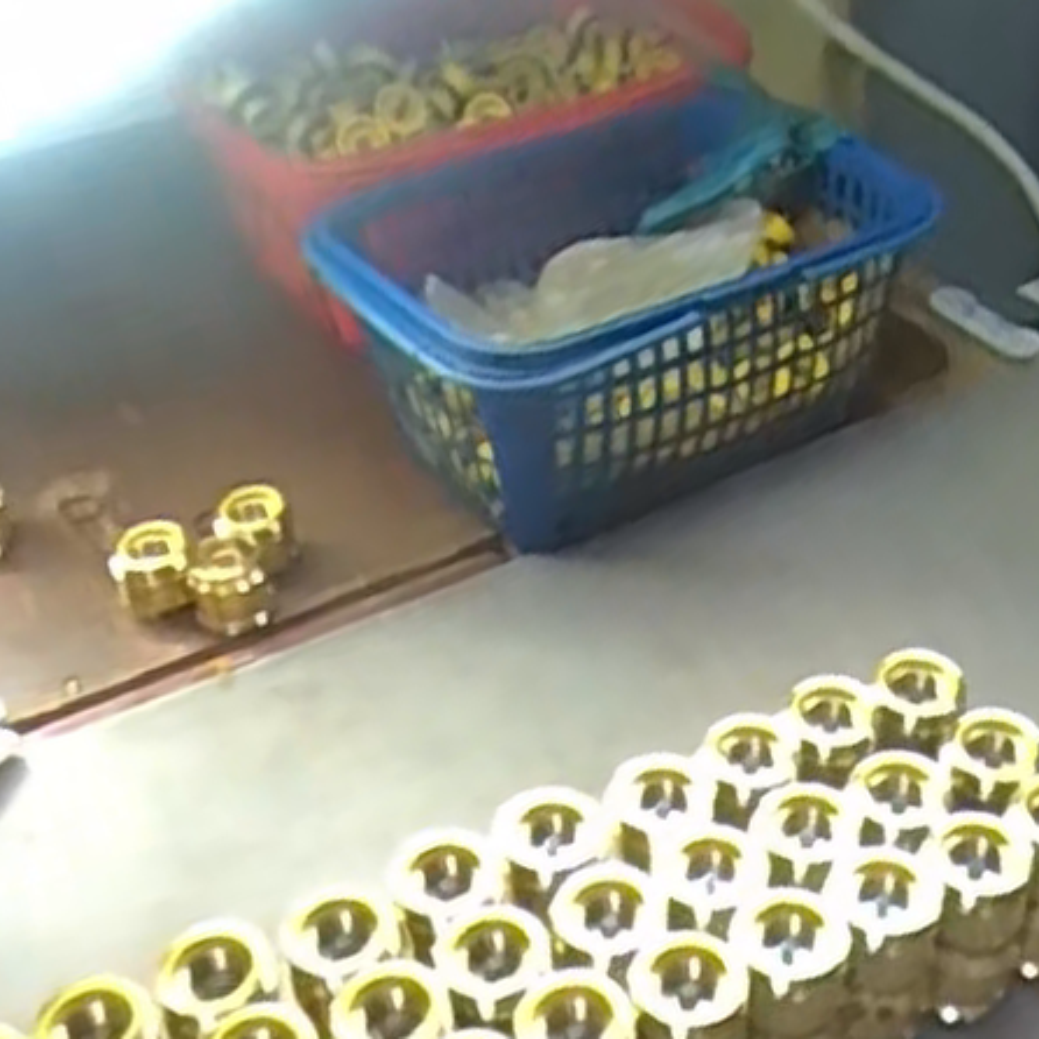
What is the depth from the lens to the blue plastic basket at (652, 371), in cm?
73.4
